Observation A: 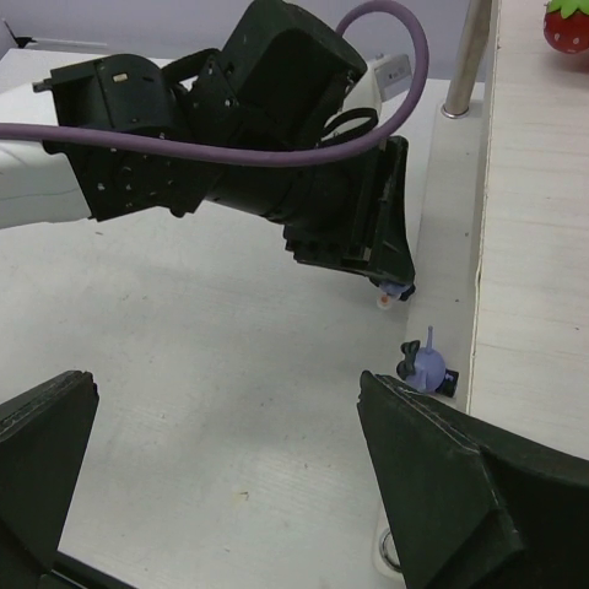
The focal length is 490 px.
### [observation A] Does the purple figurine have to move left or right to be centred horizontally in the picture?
Left

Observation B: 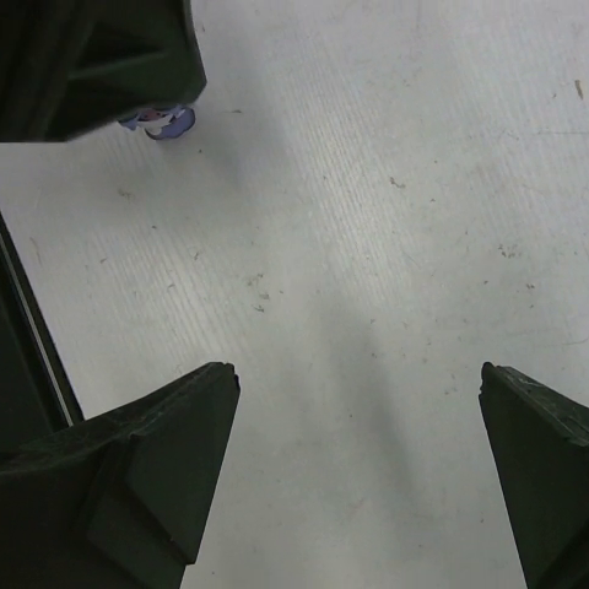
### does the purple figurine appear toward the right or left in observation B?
Left

